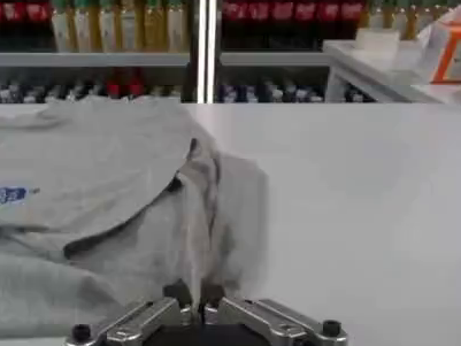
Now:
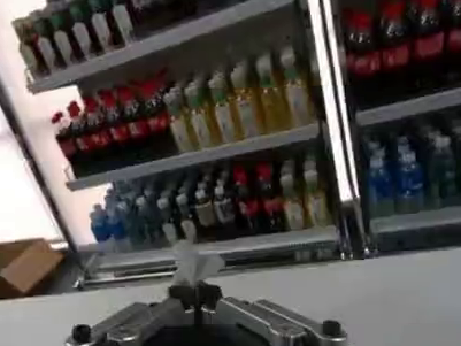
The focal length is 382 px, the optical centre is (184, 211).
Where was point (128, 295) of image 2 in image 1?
[15, 109]
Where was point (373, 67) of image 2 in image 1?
[240, 14]
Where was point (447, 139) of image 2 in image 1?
[281, 92]
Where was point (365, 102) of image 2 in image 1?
[229, 45]
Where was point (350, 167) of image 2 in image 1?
[208, 95]
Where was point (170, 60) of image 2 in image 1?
out of view
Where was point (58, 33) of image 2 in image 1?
out of view
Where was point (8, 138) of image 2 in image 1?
out of view
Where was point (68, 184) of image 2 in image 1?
out of view
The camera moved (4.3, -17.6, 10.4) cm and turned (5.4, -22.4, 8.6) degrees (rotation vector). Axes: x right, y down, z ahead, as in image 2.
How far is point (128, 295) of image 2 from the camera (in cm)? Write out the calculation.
Same point in image 1: (15, 109)
Lens distortion: small
Corrected for the turn = (15, 109) rotated by (-5.4, 22.4, -8.6) degrees = (166, 167)
Parallax in y = 167 − 295 = -128 px
Pixels from centre = 167 − 211 = -44 px
Depth = (focal length × move down − pixels from centre × move ahead) ÷ parallax = (382 × (-17.6) − (-44) × 10.4) ÷ (-128) = (-6723.2 − (-457.6)) ÷ (-128) = -6265.6 ÷ (-128) = 49.0 cm
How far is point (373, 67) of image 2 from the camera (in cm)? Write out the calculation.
Same point in image 1: (240, 14)
Lens distortion: small
Corrected for the turn = (240, 14) rotated by (-5.4, 22.4, -8.6) degrees = (371, 18)
Parallax in y = 18 − 67 = -49 px
Pixels from centre = 18 − 211 = -193 px
Depth = (focal length × move down − pixels from centre × move ahead) ÷ parallax = (382 × (-17.6) − (-193) × 10.4) ÷ (-49) = (-6723.2 − (-2007.2)) ÷ (-49) = -4716 ÷ (-49) = 96.2 cm
